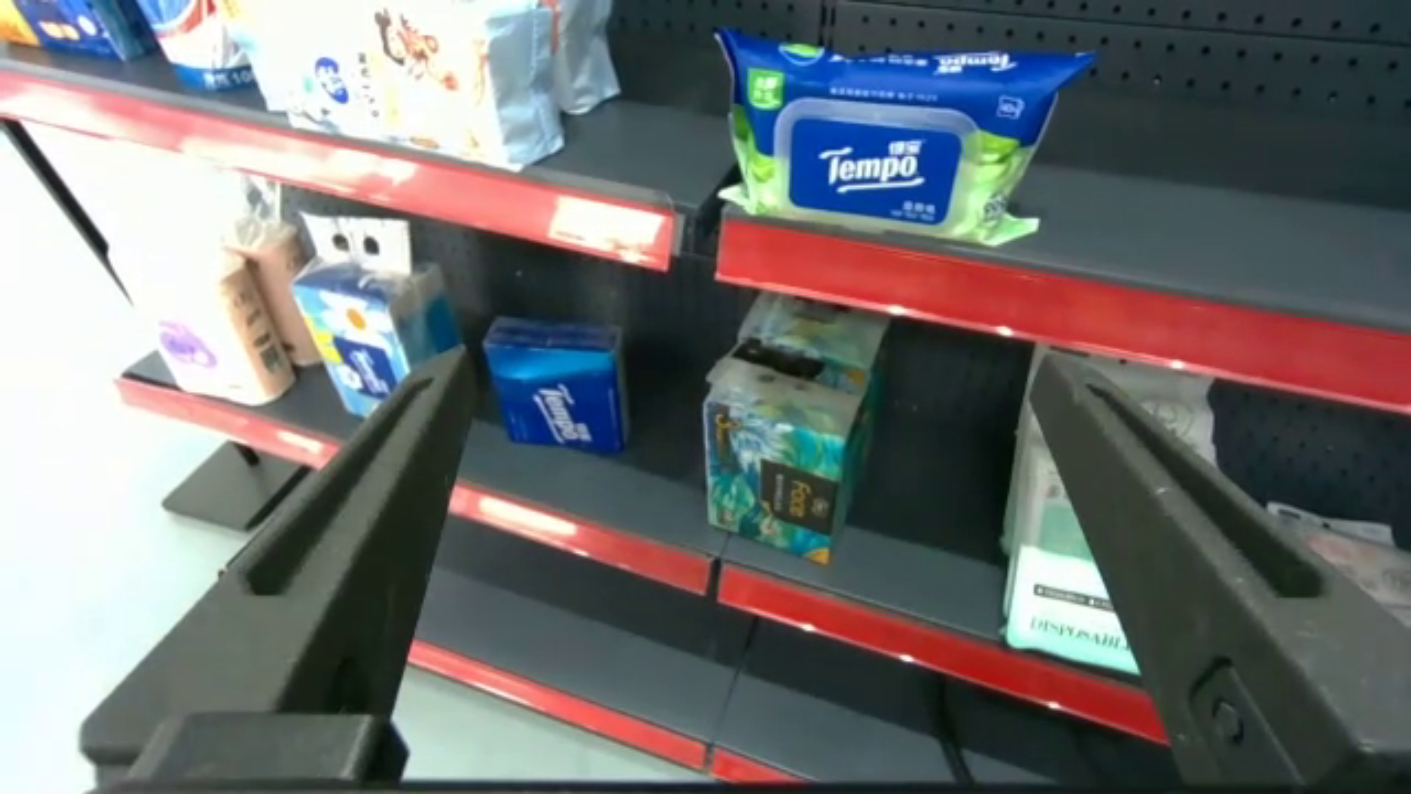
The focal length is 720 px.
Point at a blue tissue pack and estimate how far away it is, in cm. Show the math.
Position in the image: (556, 360)
Edge pixels: (491, 379), (625, 390)
Apparent size = sqrt((625 - 491)**2 + (390 - 379)**2) = 134 px
True size ~ 15.1 cm
Depth = focal length * true size / apparent size = 720 * 15.1 / 134 = 81.1 cm
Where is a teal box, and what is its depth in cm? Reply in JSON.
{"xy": [380, 316], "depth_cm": 77.7}
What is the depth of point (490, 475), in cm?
84.4
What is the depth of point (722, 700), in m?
1.017
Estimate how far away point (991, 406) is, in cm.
84.9
